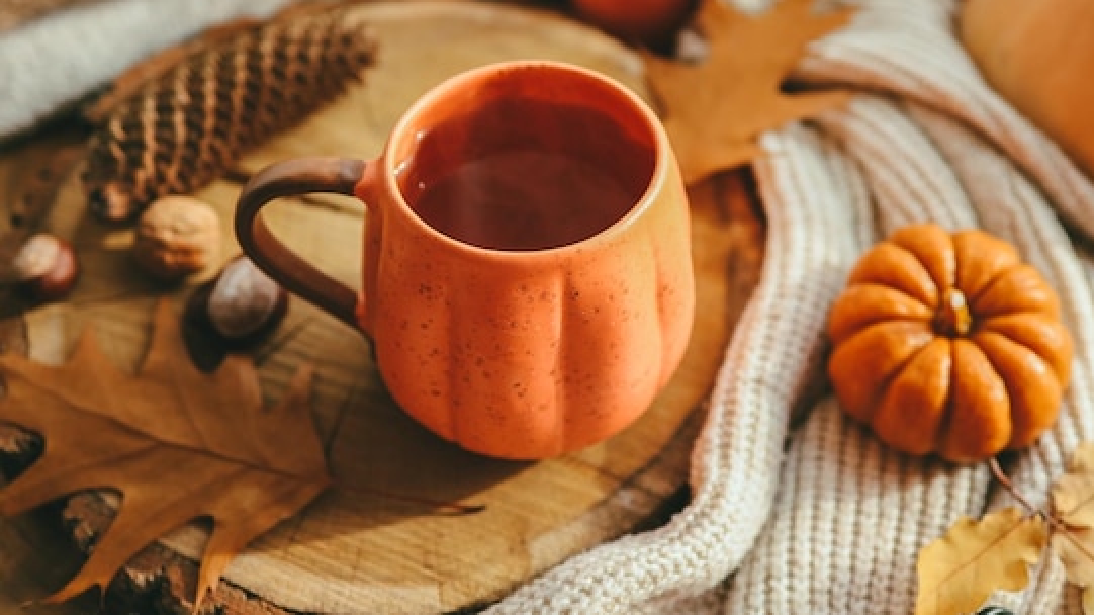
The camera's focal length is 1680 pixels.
Based on the photo, the length of the pine cone seen at (x=217, y=106) is estimated at 10.7 cm.
From the image, the width of the pine cone seen at (x=217, y=106) is estimated at 4.0 cm.
The width of the orange pumpkin-shaped mug seen at (x=506, y=255) is 11.0 cm.
